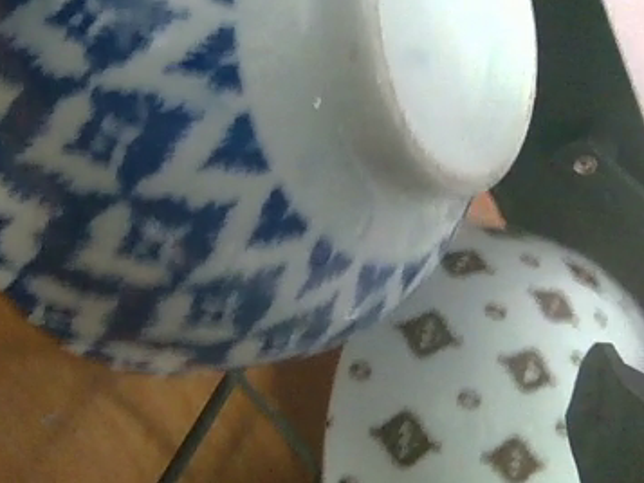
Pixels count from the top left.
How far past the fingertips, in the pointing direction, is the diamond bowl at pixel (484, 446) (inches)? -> approximately 1.2 in
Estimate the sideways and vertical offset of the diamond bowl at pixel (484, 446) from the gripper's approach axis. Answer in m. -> 0.048 m to the right and 0.043 m down
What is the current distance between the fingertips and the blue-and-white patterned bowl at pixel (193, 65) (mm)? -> approximately 45 mm
